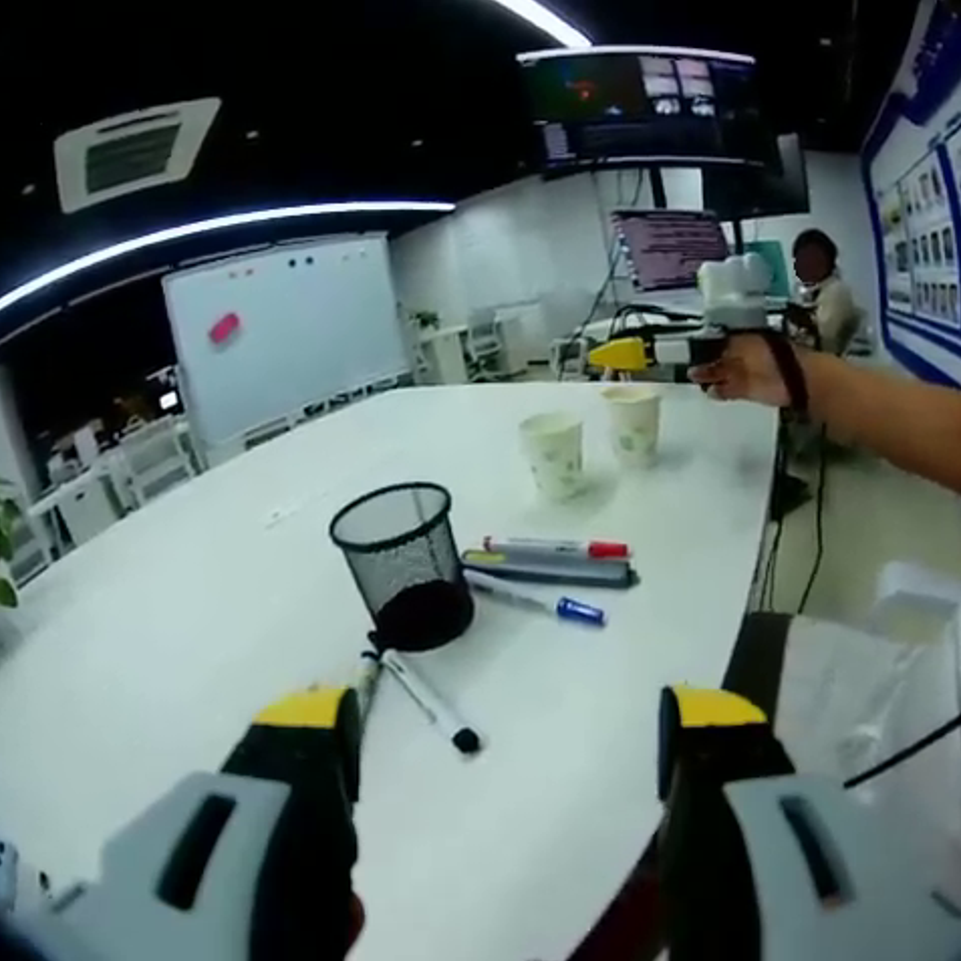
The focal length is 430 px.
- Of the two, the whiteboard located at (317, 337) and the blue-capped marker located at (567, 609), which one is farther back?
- It would be the whiteboard.
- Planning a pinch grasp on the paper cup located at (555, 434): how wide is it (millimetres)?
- Around 57 millimetres, I'd say.
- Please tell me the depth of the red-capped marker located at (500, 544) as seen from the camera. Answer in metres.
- Looks like 0.378 metres.
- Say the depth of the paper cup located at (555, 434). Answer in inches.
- About 16.7 inches.
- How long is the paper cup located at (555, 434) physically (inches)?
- close to 3.8 inches
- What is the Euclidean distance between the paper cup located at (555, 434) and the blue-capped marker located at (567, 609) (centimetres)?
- Best guess: 19.3 centimetres.
